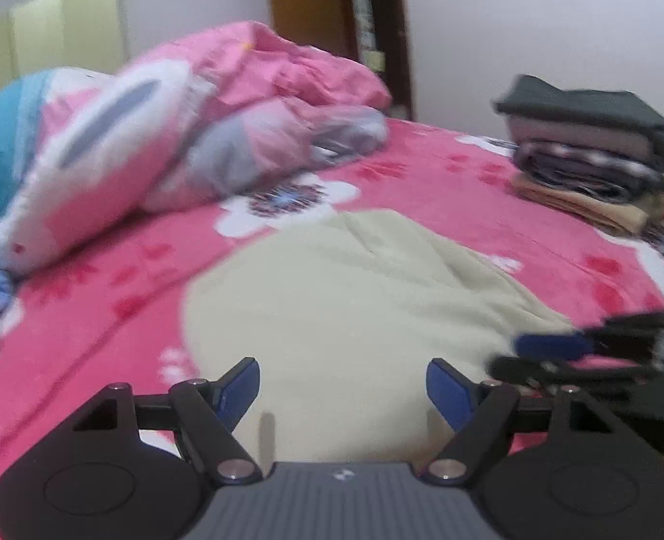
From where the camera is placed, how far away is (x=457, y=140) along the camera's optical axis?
81.2cm

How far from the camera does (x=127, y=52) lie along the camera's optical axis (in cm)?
165.3

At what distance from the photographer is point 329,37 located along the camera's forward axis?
7.309 ft

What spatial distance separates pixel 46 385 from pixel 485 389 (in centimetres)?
38.6

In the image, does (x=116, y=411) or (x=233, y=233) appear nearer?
(x=116, y=411)

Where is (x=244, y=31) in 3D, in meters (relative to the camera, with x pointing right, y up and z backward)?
(-0.238, 0.641, -0.790)

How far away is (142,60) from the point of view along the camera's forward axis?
2.019ft

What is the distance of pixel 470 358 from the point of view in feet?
0.581

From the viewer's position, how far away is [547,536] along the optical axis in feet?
0.117

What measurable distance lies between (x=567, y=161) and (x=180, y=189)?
2.034ft

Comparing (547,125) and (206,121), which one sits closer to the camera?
(547,125)

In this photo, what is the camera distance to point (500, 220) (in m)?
0.421

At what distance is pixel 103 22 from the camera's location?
1430mm

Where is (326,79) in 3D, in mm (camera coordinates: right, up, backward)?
(-19, 564, -956)

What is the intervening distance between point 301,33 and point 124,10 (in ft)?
4.201

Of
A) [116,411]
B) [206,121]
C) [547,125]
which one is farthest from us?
[206,121]

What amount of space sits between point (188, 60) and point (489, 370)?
749 mm

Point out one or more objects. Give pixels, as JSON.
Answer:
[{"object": "pale cream garment", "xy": [349, 298]}]
